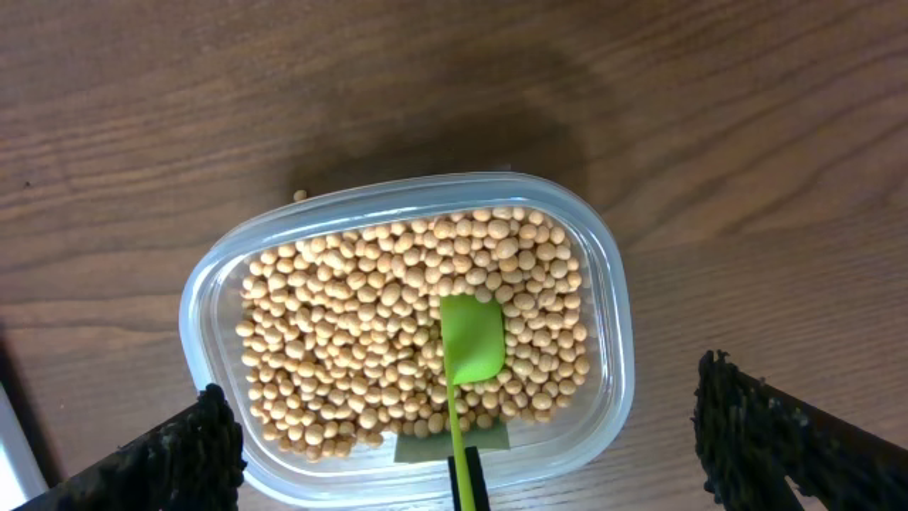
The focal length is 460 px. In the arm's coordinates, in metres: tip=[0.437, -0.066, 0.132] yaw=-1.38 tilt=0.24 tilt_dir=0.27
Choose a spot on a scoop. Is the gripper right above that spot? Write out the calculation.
Scoop: at (471, 318)
Where the gripper would land: (454, 305)
Gap right in the image ~ 0.006 m
Gap up in the image ~ -0.004 m
Image right, in the arm's axes = (cos(yaw), sin(yaw)) = (cos(-1.38), sin(-1.38)) = (0.190, -0.982)
Image up, in the arm's axes = (-sin(yaw), cos(yaw)) = (0.982, 0.190)
Move = gap right * image right + gap up * image up = 0.006 * (0.190, -0.982) + (-0.004) * (0.982, 0.190) = (-0.003, -0.007) m
Goal = tip + move = (0.437, -0.066) + (-0.003, -0.007) = (0.434, -0.073) m
Distance to move = sqrt((-0.003)**2 + (-0.007)**2) = 0.008 m
Lined up (within 0.02 m)? 0.008 < 0.02, so yes
